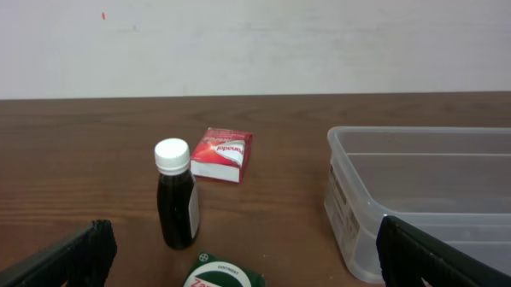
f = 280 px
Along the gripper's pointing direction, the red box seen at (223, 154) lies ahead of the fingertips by 248 millimetres.
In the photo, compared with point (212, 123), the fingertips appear lower.
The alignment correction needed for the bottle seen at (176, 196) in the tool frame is 57 millimetres to the left and 89 millimetres down.
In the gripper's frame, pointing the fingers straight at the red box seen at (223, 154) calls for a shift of 22 millimetres to the left and 114 millimetres down.
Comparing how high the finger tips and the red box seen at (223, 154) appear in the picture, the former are lower.
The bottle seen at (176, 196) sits 166 millimetres from the gripper's fingertips.
